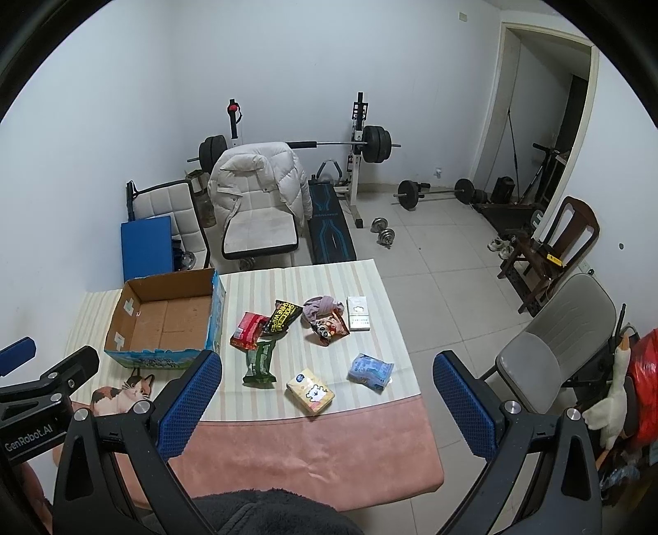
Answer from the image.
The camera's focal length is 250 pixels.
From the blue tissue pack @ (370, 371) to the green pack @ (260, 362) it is 294 mm.
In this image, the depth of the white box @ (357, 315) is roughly 778 mm.
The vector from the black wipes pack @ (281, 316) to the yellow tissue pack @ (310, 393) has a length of 242 mm.
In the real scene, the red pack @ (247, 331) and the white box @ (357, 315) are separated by 334 mm, point to point.
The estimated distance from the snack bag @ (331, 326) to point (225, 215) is 1181 mm.
